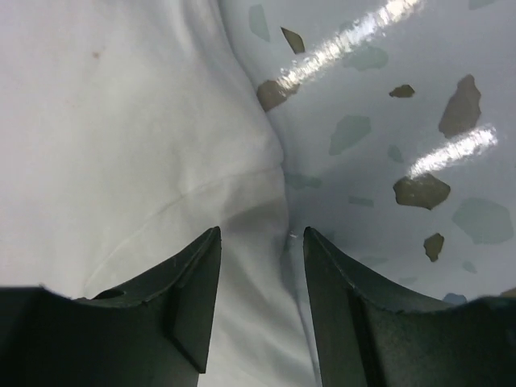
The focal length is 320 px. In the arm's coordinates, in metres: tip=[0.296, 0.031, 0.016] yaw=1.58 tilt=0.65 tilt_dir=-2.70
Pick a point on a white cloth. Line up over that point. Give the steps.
White cloth: at (139, 144)
Spot straight below the gripper: (266, 230)
Gap right in the picture ≈ -0.068 m
Gap up in the picture ≈ 0.041 m
Picture right, in the arm's axes = (cos(yaw), sin(yaw)) = (cos(1.58), sin(1.58)) = (-0.009, 1.000)
Picture up, in the arm's axes = (-sin(yaw), cos(yaw)) = (-1.000, -0.009)
Move = gap right * picture right + gap up * picture up = -0.068 * (-0.009, 1.000) + 0.041 * (-1.000, -0.009) = (-0.040, -0.068) m
New position = tip + move = (0.296, 0.031) + (-0.040, -0.068) = (0.256, -0.037) m
Distance to move = sqrt((-0.040)^2 + (-0.068)^2) = 0.079 m
Lined up before moving (within 0.02 m)? 0.079 >= 0.02, so no
